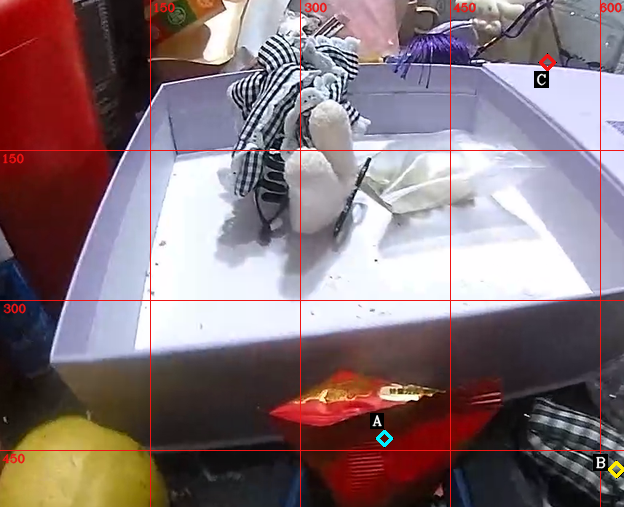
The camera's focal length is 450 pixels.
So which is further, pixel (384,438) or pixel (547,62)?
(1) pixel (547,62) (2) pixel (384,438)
1
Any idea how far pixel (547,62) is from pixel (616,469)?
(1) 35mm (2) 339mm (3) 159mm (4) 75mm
2
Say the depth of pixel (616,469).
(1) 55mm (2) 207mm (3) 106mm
3
